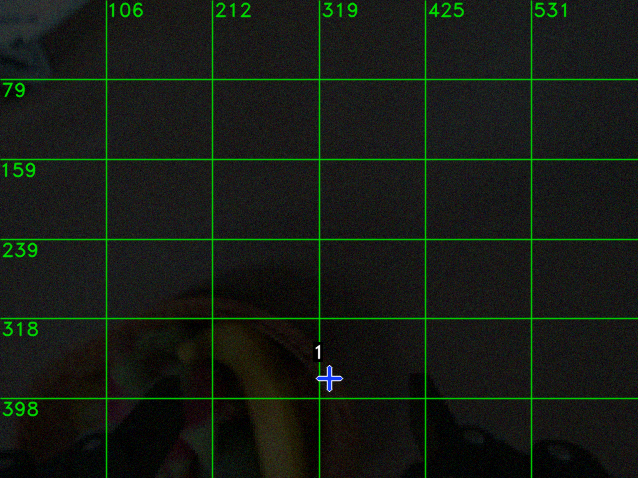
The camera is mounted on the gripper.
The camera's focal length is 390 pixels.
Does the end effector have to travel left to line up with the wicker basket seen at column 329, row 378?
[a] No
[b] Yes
a
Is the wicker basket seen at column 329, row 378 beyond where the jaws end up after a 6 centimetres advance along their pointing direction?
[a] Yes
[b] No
a
